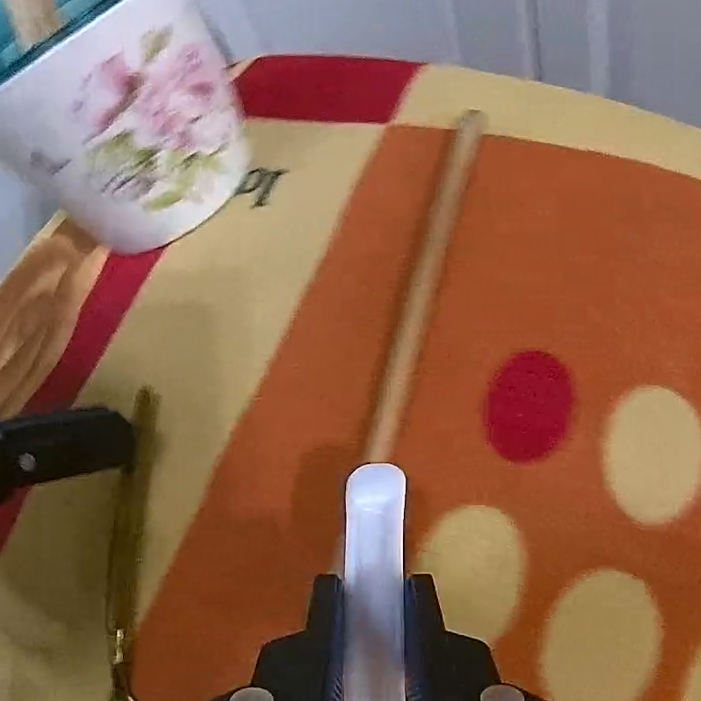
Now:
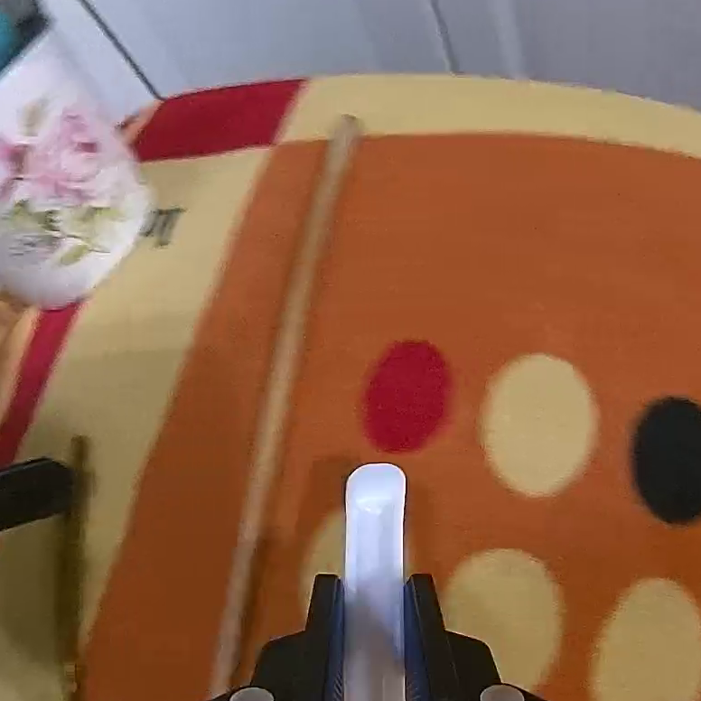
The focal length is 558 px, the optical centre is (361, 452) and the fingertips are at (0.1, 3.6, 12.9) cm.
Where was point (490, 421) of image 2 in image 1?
[609, 445]
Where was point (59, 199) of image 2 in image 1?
[163, 137]
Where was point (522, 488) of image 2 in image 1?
[636, 514]
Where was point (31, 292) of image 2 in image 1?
[106, 231]
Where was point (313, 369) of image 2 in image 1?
[431, 364]
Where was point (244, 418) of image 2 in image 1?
[349, 403]
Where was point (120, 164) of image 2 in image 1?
[227, 114]
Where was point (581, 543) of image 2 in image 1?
[683, 574]
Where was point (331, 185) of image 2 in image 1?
[457, 178]
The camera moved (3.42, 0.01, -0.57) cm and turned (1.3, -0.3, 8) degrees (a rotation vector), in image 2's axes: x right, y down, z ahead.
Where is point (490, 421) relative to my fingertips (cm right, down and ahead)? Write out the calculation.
In image 1: (609, 445)
Lens distortion: too large to triangulate
Depth by eye ≈ 15.1 cm
Right of the camera = (x - centre x) · depth / focal length = (490 - 361) · 15.1 / 558 = 3.5 cm
Down from the camera = (y - centre y) · depth / focal length = (421 - 452) · 15.1 / 558 = -0.8 cm
From the fingertips = (right, down, depth) - fingertips = (3.5, -0.8, 15.1) - (0.1, 3.6, 12.9) = (3.4, -4.4, 2.2) cm
If I closed now, would that point be between the fingertips? no
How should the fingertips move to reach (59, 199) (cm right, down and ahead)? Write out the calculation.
In image 1: (163, 137)
Lens distortion: too large to triangulate
Depth by eye ≈ 19.1 cm
Right of the camera ≈ -12.7 cm
Down from the camera ≈ -10.6 cm
From the fingertips = (right, down, depth) - fingertips = (-12.7, -10.6, 19.1) - (0.1, 3.6, 12.9) = (-12.8, -14.2, 6.2) cm
If I closed now, would that point be between the fingertips? no
